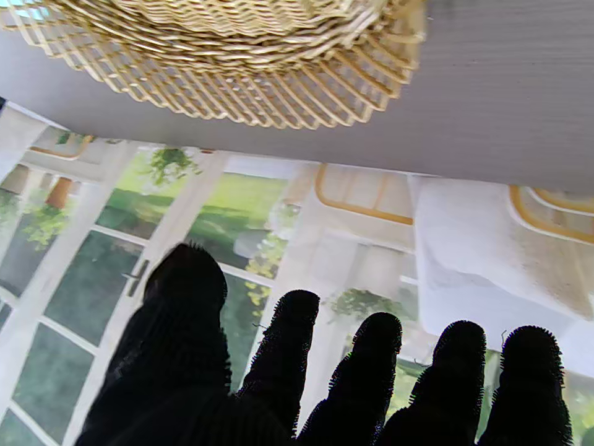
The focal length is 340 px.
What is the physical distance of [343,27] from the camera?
223 millimetres

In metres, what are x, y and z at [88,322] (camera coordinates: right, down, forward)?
(-0.398, 0.192, 0.671)

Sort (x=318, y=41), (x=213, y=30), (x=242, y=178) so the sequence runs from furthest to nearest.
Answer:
(x=242, y=178), (x=213, y=30), (x=318, y=41)

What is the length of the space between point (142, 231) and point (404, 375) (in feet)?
1.78

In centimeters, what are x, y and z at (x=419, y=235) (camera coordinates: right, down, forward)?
(16.9, 1.7, 45.3)

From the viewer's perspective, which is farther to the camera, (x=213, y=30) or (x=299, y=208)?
(x=299, y=208)

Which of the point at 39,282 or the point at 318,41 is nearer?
the point at 318,41

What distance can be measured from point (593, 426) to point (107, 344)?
73.0 centimetres

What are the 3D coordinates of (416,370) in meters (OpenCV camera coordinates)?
(0.151, 0.186, 0.410)

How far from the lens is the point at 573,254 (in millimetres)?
370

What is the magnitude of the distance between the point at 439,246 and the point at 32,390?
0.81 meters

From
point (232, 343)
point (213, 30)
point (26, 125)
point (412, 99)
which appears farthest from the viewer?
point (26, 125)

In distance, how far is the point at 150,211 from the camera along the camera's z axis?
2.278 ft

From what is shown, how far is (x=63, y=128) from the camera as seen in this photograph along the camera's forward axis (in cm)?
93.3

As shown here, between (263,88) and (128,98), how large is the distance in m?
0.37

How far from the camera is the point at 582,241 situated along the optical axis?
0.37 m

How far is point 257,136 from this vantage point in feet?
1.80

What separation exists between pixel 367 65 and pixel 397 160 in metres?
0.27

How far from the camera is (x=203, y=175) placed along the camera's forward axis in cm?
66.5

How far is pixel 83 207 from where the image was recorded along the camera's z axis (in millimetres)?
792

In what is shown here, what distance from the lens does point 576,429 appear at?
33.5 centimetres

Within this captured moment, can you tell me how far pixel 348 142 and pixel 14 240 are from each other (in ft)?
2.86

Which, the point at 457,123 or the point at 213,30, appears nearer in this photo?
the point at 213,30
